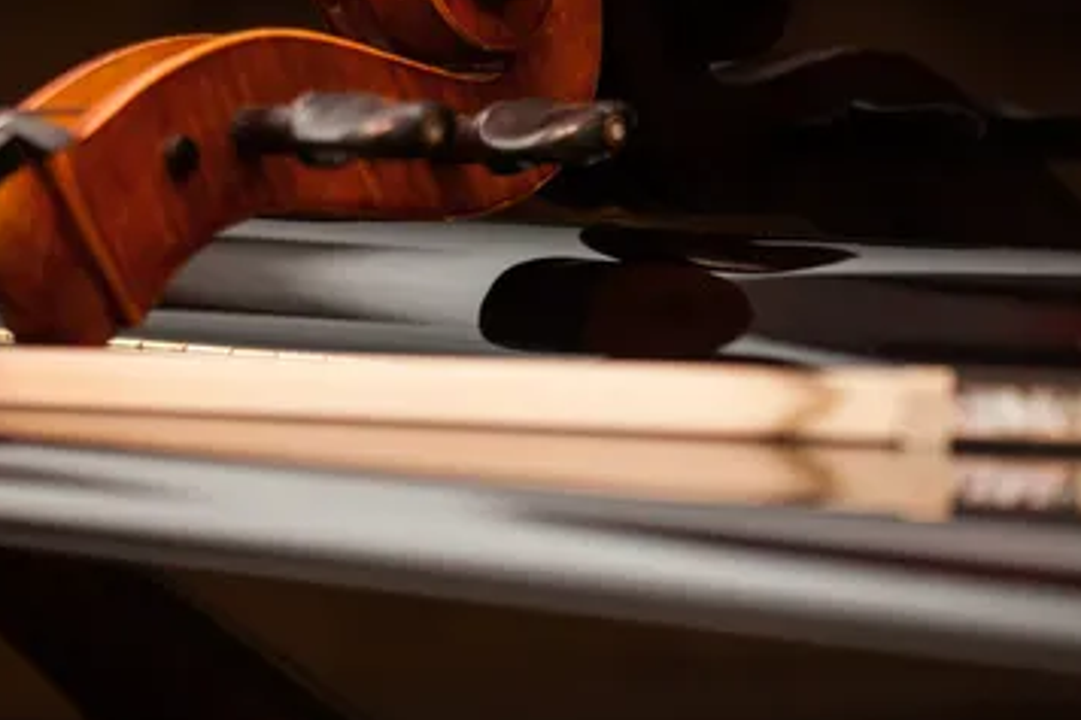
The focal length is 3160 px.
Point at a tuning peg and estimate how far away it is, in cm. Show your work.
Pixel: (344, 129)
Edge pixels: (232, 129), (453, 126)
Span in the image = sqrt((453 - 232)^2 + (129 - 126)^2) = 221 px
Real span ≈ 3.7 cm
Distance = focal length * real span / span in the image = 3160 * 3.7 / 221 = 52.9 cm
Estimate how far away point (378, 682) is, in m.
0.42
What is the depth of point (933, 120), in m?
0.68
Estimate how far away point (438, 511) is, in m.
0.42
